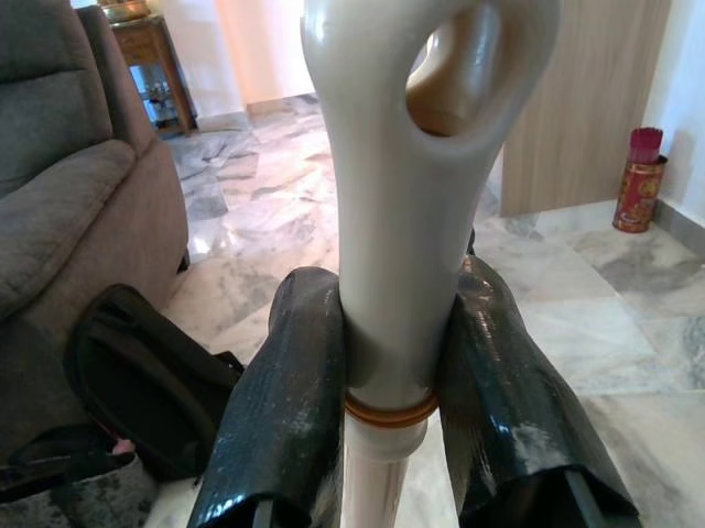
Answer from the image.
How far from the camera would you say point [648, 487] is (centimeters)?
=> About 80.7 cm
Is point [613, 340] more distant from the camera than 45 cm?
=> Yep
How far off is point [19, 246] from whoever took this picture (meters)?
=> About 0.811 m
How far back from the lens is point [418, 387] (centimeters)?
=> About 8.8 cm
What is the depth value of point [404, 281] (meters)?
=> About 0.070 m
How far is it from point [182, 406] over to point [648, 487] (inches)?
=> About 35.1 in
